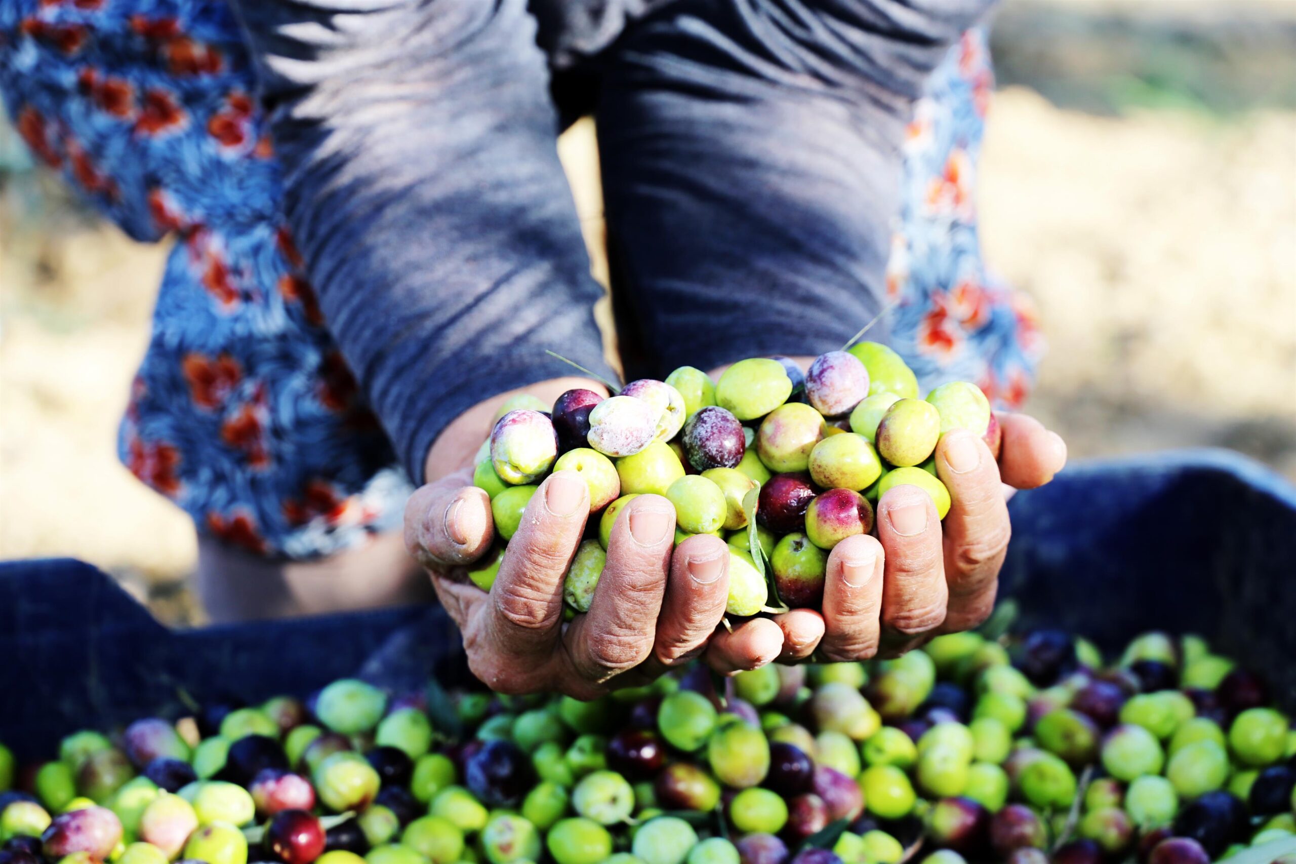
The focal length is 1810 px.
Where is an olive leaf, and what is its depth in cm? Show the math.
Position in the image: (760, 553)
Edges: (746, 491), (775, 614)
Size in the image = √((775 − 746)² + (614 − 491)²) = 126 px
Physical size ≈ 3.4 cm
Distance from the camera = focal length × physical size / size in the image = 1810 × 3.4 / 126 = 48.8 cm
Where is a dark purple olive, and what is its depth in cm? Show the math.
Position in the image: (499, 773)
Edges: (466, 764), (533, 784)
Size in the image = √((533 − 466)² + (784 − 764)²) = 70 px
Physical size ≈ 2.3 cm
Distance from the camera = focal length × physical size / size in the image = 1810 × 2.3 / 70 = 59.5 cm
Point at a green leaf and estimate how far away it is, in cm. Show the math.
Position in the image: (751, 527)
Edges: (751, 488), (761, 575)
Size in the image = √((761 − 751)² + (575 − 488)²) = 88 px
Physical size ≈ 2.4 cm
Distance from the camera = focal length × physical size / size in the image = 1810 × 2.4 / 88 = 49.4 cm
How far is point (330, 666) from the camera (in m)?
0.664
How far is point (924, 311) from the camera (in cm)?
76.3
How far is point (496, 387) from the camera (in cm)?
56.2
